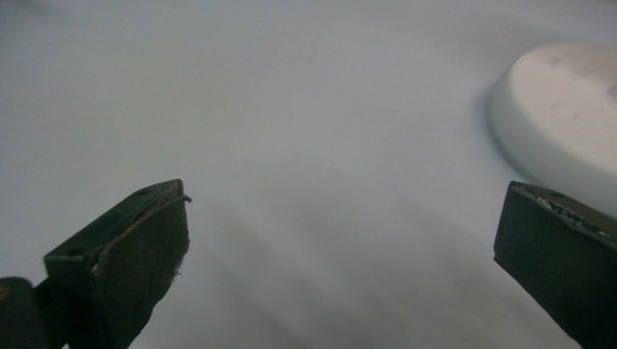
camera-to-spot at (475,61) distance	9in
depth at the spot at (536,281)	3in
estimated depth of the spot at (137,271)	3in
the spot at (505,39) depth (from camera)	10in
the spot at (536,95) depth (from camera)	6in
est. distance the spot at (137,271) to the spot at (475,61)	10in
